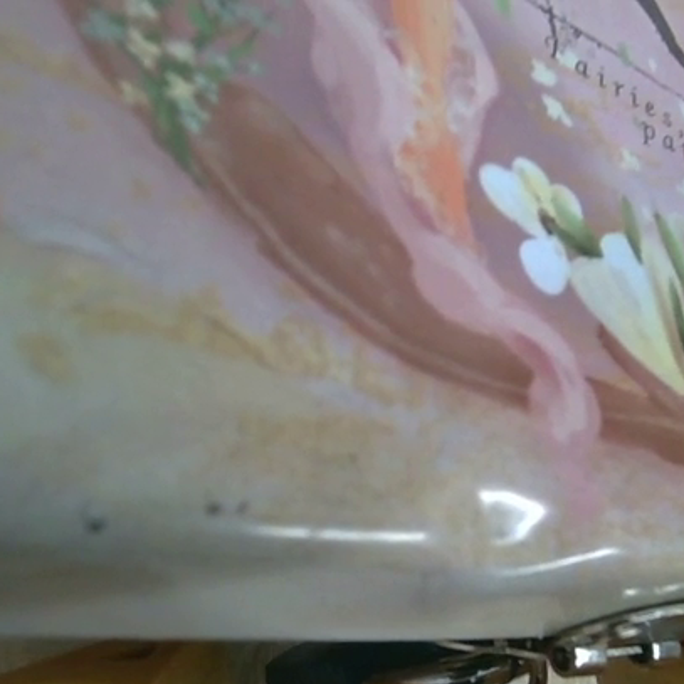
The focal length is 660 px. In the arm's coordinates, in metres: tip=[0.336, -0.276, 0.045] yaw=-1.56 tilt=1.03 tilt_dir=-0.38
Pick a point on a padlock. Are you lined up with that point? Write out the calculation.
Padlock: at (326, 681)
Going straight down, the gripper lands at: (414, 647)
Error right in the image ≈ -0.008 m
Error up in the image ≈ -0.004 m
Image right, in the arm's axes = (cos(yaw), sin(yaw)) = (cos(-1.56), sin(-1.56)) = (0.011, -1.000)
Image up, in the arm's axes = (-sin(yaw), cos(yaw)) = (1.000, 0.011)
Move = error right * image right + error up * image up = -0.008 * (0.011, -1.000) + (-0.004) * (1.000, 0.011) = (-0.004, 0.008) m
New position = tip + move = (0.336, -0.276) + (-0.004, 0.008) = (0.332, -0.268) m
Length of the move = sqrt((-0.004)^2 + 0.008^2) = 0.009 m
Lined up (within 0.02 m)? 0.009 < 0.02, so yes
